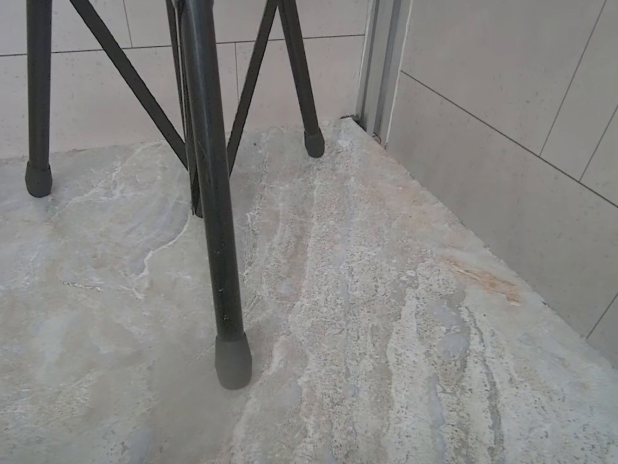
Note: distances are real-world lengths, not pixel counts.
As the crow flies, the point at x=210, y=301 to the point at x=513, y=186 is 25.1 centimeters.
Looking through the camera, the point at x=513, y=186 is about 35.1 centimeters away.
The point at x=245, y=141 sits 43.6 centimeters from the camera.
